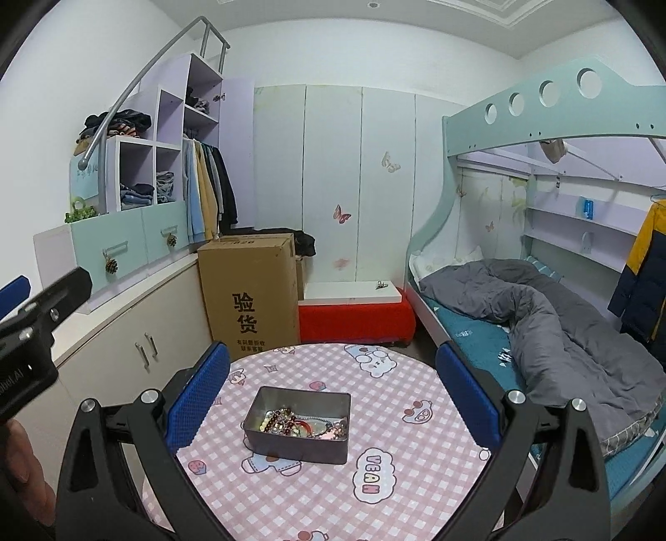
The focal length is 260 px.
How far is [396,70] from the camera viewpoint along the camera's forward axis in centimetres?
144.6

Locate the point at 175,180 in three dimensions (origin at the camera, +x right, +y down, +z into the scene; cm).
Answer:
(-81.4, -47.1, 110.3)

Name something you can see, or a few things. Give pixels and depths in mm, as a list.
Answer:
- table (290, 490): 246 mm
- jewelry (304, 424): 359 mm

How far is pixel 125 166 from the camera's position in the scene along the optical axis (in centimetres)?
83.0

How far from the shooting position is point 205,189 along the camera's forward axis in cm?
122.2

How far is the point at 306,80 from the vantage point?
4.805ft

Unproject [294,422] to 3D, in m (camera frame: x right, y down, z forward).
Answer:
(-0.061, 0.244, 0.362)

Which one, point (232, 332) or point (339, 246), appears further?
point (339, 246)

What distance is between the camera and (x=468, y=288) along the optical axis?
1.380 m

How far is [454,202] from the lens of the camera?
1.740 metres

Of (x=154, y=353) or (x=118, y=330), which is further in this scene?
(x=154, y=353)

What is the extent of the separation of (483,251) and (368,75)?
164.6 cm

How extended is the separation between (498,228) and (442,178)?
26.39 inches

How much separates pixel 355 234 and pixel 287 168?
26.65 inches

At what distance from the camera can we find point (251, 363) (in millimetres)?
524

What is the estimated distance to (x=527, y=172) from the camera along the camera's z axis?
1.606 m

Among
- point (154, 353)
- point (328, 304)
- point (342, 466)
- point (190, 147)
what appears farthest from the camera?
point (328, 304)

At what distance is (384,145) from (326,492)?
72.79 inches
